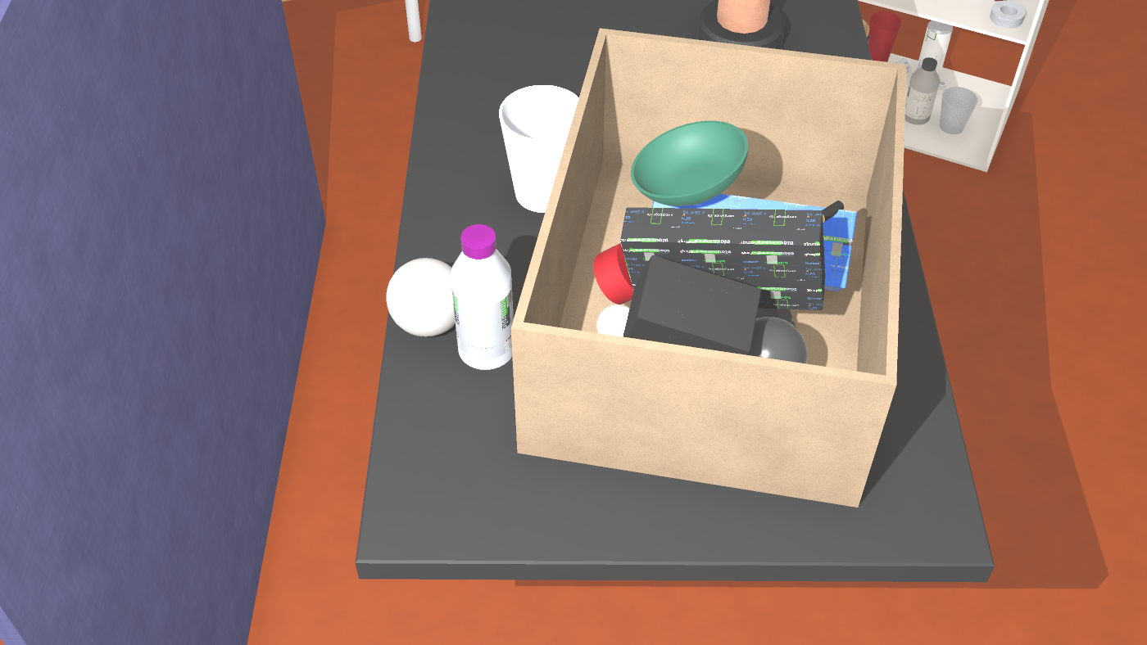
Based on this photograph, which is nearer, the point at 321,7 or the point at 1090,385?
the point at 1090,385

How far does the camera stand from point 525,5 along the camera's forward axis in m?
1.575

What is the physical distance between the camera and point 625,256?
1.112m

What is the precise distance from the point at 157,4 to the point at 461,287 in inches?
25.61

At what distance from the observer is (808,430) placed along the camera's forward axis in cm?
103.1

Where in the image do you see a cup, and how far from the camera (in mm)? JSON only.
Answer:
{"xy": [533, 155], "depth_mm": 1261}

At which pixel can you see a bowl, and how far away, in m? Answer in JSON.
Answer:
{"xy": [691, 163], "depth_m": 1.218}

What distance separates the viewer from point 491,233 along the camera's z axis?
110.2 cm

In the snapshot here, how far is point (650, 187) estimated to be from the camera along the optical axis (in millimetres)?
1198

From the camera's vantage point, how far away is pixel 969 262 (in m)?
2.469

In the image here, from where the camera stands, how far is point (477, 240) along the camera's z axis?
1.097 metres

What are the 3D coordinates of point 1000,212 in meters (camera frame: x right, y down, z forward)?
(0.858, -0.221, 2.561)

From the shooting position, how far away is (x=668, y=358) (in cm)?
99.5

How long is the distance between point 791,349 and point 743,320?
2.43 inches

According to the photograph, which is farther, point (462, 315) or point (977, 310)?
point (977, 310)

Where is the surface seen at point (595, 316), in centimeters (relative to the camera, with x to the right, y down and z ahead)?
(2.1, -0.6, 123.6)

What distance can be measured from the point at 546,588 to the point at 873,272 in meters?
1.003

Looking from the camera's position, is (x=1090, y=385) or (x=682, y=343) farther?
(x=1090, y=385)

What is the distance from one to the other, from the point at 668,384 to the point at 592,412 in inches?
3.18
